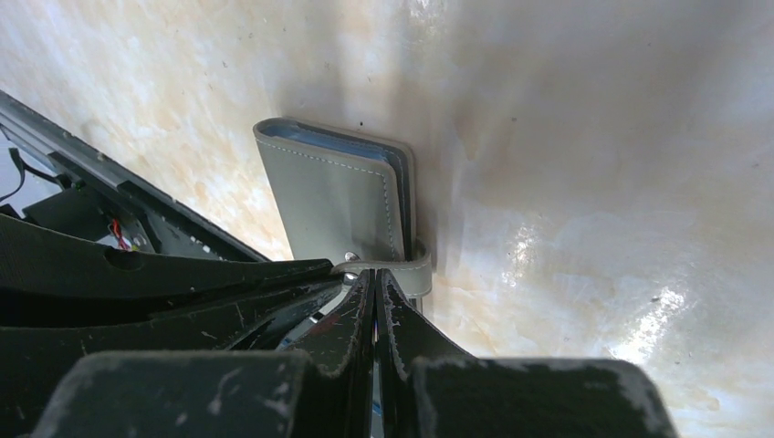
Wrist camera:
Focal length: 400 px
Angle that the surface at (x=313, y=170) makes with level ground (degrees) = 6
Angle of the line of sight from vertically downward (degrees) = 51
